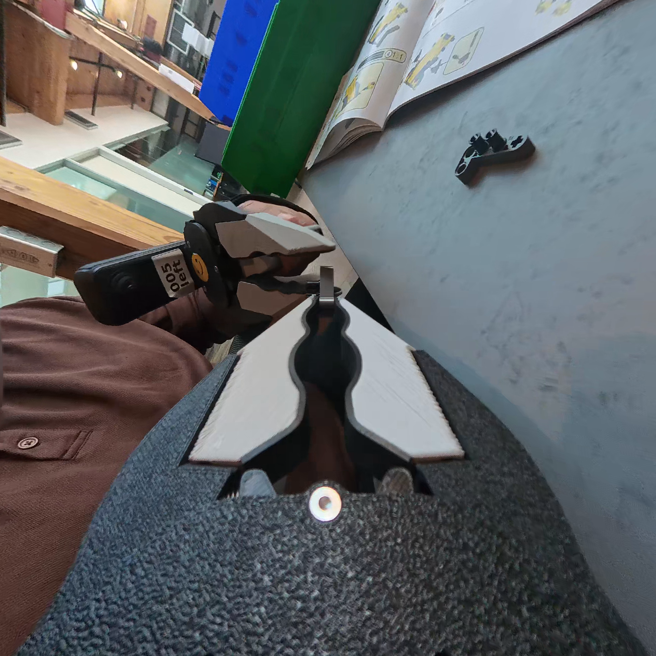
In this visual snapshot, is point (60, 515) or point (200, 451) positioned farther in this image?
point (60, 515)

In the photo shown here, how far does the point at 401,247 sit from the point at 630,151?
3.81 inches

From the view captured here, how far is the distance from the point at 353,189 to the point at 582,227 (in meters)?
0.193

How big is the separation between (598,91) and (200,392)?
0.175 metres

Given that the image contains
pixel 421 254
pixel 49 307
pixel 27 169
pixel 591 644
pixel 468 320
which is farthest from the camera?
pixel 27 169

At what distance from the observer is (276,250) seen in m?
0.164

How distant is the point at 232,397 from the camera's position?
7.9 cm

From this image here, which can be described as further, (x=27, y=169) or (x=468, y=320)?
(x=27, y=169)

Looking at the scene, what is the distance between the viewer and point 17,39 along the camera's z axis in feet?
10.939

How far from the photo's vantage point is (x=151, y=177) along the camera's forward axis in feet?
14.563

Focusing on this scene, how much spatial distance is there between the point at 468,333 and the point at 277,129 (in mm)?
402

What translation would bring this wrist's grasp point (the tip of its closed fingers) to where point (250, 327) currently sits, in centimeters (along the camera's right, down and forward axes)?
(-12.9, 1.3, 31.1)

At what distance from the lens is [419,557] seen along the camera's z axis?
0.148 ft

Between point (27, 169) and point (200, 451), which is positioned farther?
point (27, 169)

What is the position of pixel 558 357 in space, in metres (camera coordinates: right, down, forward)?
(0.074, 0.009, 0.088)

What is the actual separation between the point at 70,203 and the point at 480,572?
0.949 m

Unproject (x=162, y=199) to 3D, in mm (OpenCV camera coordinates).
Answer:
(-2538, -1971, 4229)

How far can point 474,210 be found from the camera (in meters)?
0.133

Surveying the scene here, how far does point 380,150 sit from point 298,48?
0.776ft

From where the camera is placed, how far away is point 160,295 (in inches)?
8.81

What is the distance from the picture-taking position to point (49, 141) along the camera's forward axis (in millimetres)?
3489

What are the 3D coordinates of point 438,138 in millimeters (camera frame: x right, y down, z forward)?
(68, -118, 171)

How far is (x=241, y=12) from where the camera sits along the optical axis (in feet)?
1.716

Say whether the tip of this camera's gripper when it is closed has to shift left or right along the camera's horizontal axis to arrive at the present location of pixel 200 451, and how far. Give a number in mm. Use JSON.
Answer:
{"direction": "left", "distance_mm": 30}

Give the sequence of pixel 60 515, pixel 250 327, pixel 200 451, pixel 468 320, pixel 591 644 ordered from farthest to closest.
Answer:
1. pixel 250 327
2. pixel 60 515
3. pixel 468 320
4. pixel 200 451
5. pixel 591 644

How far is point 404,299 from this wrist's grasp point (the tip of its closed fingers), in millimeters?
43

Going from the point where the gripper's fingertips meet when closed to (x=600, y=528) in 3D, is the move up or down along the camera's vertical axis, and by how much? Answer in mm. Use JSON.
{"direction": "down", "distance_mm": 65}
